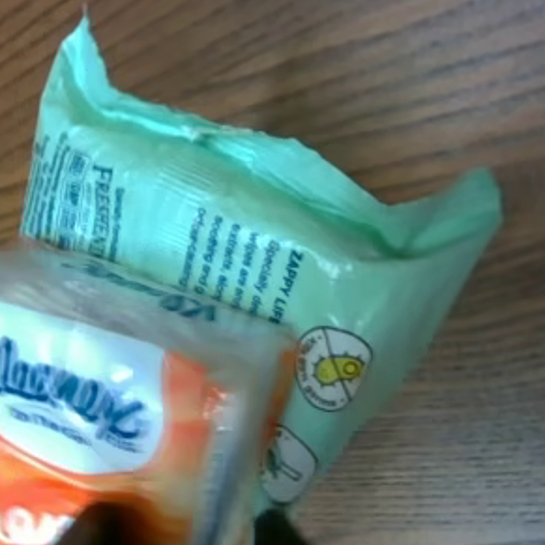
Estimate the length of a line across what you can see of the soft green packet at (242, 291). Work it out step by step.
True size: about 6.9 cm
Endpoints: (27, 209), (419, 358)
Apparent size = sqrt((419 - 27)^2 + (358 - 209)^2) = 419 px
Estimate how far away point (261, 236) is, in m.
0.09
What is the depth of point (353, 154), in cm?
18.3
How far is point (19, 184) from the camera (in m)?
0.24
